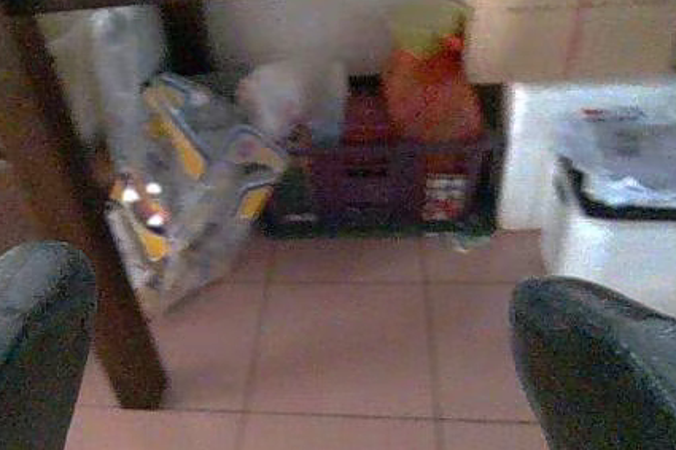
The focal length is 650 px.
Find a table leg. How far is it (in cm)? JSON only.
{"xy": [15, 83], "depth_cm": 59.5}
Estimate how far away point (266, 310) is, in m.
1.069
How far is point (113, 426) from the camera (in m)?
0.934
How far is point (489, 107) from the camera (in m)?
1.087
